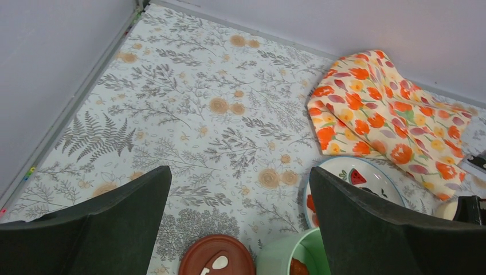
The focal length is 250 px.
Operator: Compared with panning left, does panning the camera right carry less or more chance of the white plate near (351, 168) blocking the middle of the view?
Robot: more
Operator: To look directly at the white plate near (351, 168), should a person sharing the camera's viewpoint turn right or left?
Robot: right
